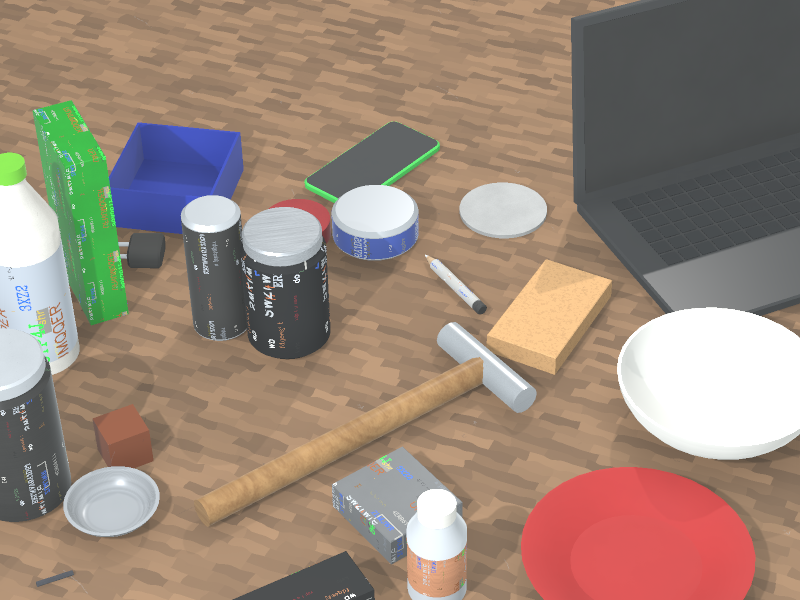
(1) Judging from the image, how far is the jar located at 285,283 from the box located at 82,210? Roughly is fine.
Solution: About 0.2 m.
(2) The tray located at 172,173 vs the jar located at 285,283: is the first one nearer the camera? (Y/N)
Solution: N.
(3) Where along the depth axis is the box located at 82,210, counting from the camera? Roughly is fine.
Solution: About 1.6 m.
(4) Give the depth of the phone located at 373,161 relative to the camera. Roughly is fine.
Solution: About 1.9 m.
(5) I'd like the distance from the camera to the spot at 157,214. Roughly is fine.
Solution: About 1.8 m.
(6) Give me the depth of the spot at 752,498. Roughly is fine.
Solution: About 1.5 m.
